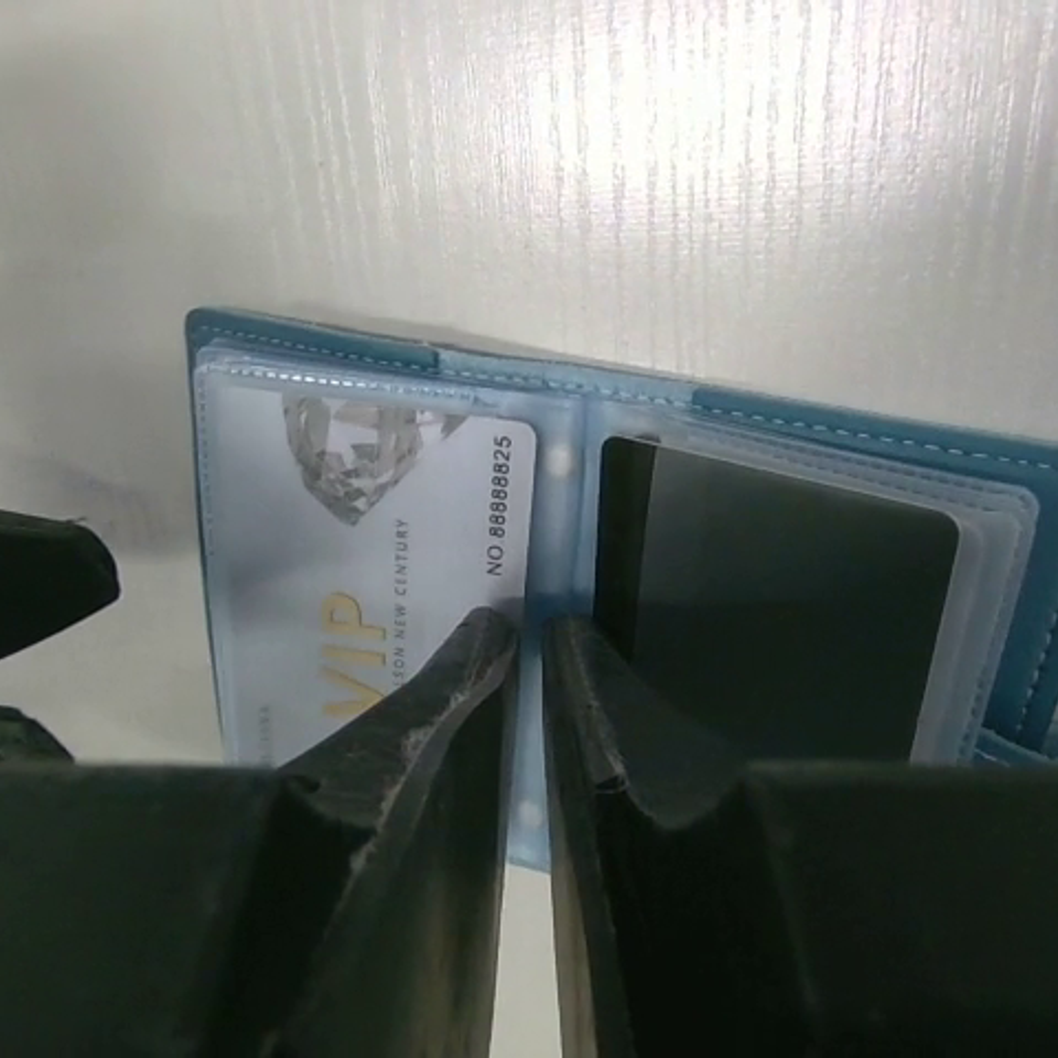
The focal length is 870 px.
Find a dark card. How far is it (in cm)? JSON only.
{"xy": [774, 600], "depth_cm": 12.5}
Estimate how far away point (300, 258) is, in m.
0.154
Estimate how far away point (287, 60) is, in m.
0.144
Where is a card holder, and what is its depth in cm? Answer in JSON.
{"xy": [1032, 508], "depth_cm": 11.1}
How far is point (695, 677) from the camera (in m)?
0.135
